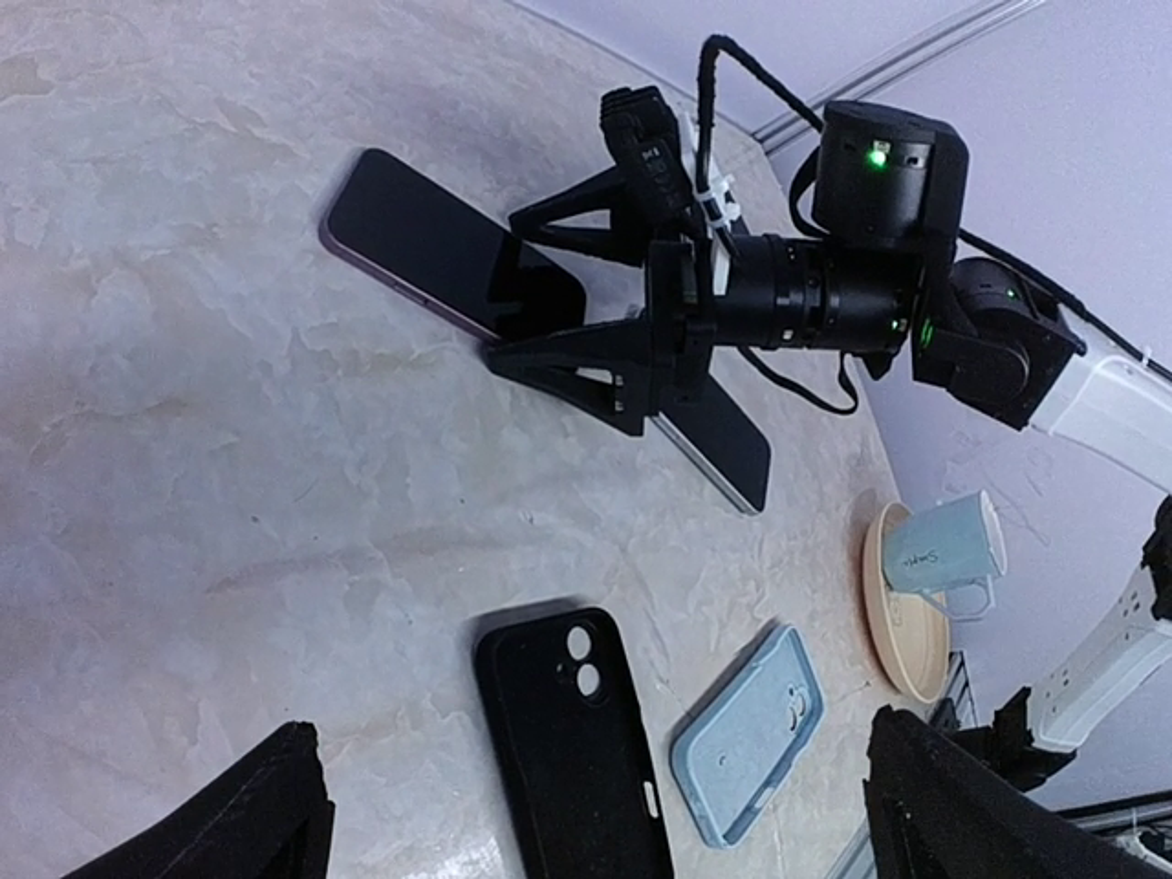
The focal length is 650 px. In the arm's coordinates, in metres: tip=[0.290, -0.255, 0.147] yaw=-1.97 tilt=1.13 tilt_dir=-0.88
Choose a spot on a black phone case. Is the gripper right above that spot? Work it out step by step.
Black phone case: at (572, 751)
Where the gripper would land: (299, 741)
Gap right in the picture ~ 0.118 m
Gap up in the picture ~ 0.002 m
Picture right, in the arm's axes = (cos(yaw), sin(yaw)) = (cos(-1.97), sin(-1.97)) = (-0.389, -0.921)
Picture up, in the arm's axes = (-sin(yaw), cos(yaw)) = (0.921, -0.389)
Move = gap right * picture right + gap up * picture up = 0.118 * (-0.389, -0.921) + 0.002 * (0.921, -0.389) = (-0.044, -0.109) m
Goal = tip + move = (0.290, -0.255) + (-0.044, -0.109) = (0.246, -0.364) m
Length of the move = sqrt((-0.044)**2 + (-0.109)**2) = 0.118 m
Lined up (within 0.02 m)? 0.118 >= 0.02, so no
